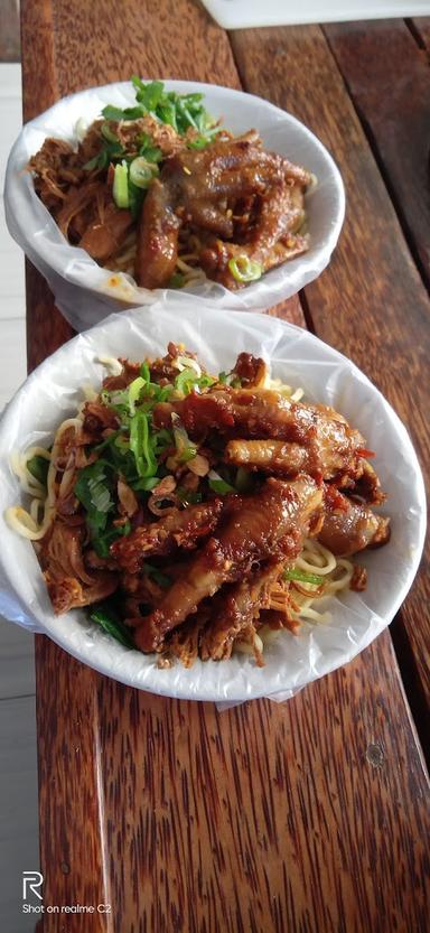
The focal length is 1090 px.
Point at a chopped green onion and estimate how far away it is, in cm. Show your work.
Position in the image: (142, 446)
Edge pixels: (137, 412), (147, 477)
Size in the image = sqrt((147 - 137)**2 + (477 - 412)**2) = 66 px
Actual size ~ 2.6 cm
Distance from the camera = focal length * actual size / size in the image = 1090 * 2.6 / 66 = 42.9 cm
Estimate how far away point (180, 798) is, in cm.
41.7
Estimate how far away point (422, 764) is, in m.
0.436
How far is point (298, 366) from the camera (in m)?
0.505
